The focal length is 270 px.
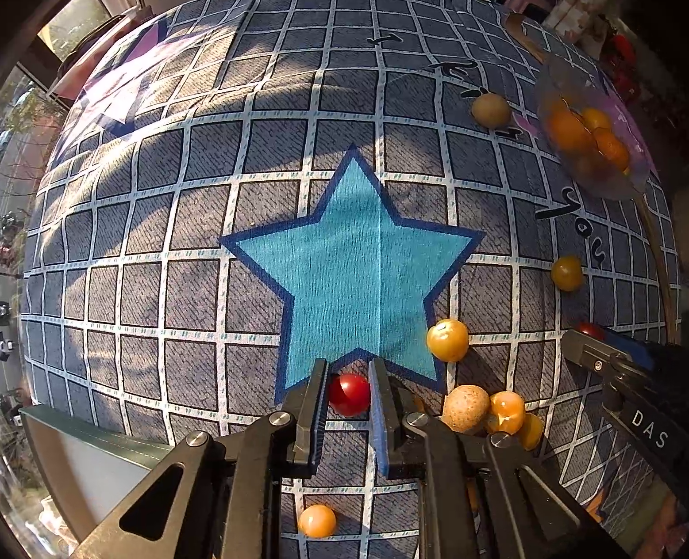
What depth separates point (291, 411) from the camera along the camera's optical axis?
0.262 ft

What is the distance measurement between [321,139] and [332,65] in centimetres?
7.3

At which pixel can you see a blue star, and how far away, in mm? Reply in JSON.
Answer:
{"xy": [356, 269], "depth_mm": 133}

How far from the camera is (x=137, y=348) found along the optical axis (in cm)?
12.5

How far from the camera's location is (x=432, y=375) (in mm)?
127

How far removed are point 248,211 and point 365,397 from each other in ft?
0.35

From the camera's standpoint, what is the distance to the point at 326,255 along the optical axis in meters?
0.13

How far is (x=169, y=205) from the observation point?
135mm

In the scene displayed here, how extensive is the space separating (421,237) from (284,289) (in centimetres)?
7.4

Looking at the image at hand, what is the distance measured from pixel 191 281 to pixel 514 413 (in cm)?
18.1

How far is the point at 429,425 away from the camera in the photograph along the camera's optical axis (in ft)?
0.23

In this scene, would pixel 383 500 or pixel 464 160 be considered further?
pixel 464 160

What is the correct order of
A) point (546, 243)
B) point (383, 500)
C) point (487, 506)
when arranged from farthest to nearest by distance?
point (546, 243) > point (383, 500) > point (487, 506)

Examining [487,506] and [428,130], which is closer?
[487,506]

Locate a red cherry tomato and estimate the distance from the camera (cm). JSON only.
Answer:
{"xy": [349, 394], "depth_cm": 10.5}

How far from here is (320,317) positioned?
0.424 ft

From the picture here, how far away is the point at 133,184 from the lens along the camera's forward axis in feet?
0.44

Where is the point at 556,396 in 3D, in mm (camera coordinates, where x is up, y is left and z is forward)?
(-73, -137, 124)

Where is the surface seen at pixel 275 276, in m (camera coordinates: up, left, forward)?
(0.002, 0.034, 0.131)
